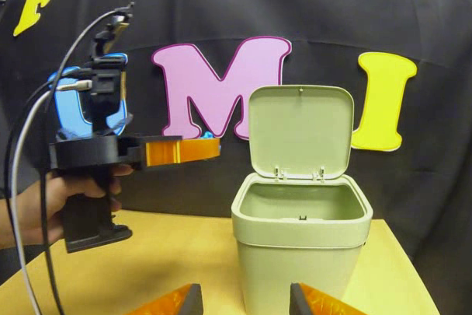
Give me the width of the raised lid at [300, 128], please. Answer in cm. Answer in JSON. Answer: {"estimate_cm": 18.9}
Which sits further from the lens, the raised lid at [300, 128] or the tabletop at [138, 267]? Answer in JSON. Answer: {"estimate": "tabletop"}
